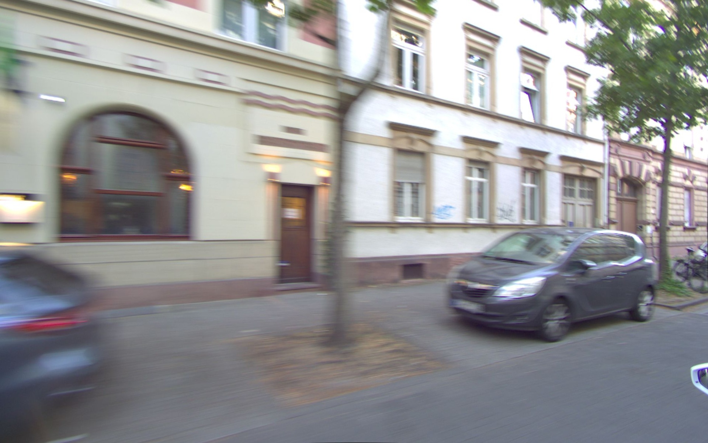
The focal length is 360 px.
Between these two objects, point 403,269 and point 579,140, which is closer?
point 403,269

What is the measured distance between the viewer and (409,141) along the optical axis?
9.73 meters

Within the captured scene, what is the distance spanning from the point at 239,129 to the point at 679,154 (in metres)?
22.7

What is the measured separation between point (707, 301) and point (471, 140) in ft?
21.6

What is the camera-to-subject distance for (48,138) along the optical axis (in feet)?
19.4

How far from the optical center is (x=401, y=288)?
28.4 feet

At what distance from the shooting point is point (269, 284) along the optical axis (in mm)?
7753

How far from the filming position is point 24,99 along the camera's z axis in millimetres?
5717

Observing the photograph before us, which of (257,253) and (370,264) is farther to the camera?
(370,264)

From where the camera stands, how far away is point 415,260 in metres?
9.85

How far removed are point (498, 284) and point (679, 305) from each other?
17.9ft

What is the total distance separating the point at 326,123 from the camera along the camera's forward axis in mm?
4398

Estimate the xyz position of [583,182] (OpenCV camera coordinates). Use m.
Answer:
(9.32, -1.64, 14.88)

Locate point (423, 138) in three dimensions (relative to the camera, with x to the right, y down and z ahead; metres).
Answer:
(1.84, -2.26, 10.06)

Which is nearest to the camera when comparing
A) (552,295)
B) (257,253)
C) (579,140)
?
(552,295)

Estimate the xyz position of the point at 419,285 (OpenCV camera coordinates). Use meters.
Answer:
(1.55, 1.46, 8.96)

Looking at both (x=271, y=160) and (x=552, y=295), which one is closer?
(x=552, y=295)

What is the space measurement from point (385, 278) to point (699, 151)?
22.9 m

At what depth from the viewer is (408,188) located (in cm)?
1061

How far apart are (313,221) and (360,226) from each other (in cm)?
119

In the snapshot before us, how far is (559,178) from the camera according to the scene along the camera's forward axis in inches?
637

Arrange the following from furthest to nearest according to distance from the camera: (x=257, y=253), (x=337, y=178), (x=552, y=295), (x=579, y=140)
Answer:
(x=579, y=140), (x=257, y=253), (x=552, y=295), (x=337, y=178)

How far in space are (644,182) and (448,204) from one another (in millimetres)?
12565
